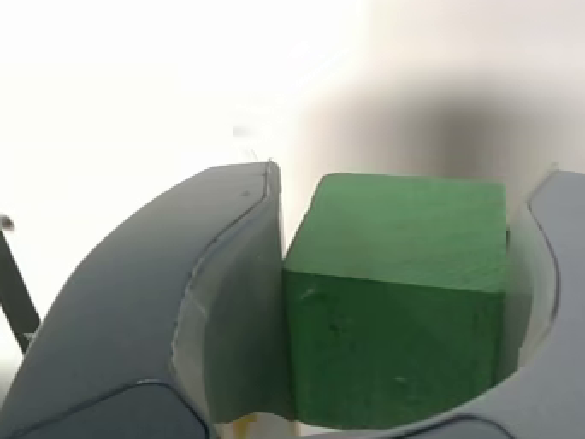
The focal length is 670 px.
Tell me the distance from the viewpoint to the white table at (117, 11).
Maybe 285 millimeters.
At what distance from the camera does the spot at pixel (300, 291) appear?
Somewhere near 115 millimeters.
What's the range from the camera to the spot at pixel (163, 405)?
It's about 72 millimeters away.
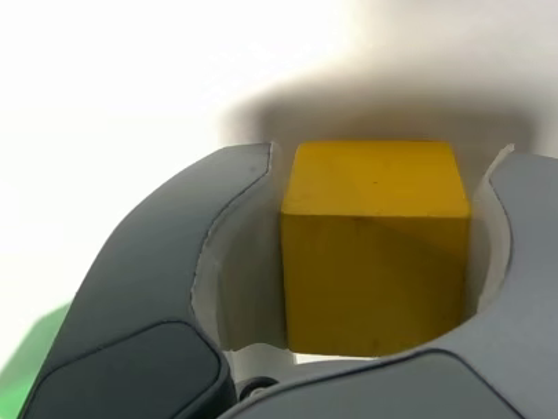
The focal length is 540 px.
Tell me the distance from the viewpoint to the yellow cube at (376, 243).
Maybe 110 millimeters.
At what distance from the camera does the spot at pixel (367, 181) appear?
Somewhere near 123 millimeters.
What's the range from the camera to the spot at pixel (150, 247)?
It's about 89 millimeters away.
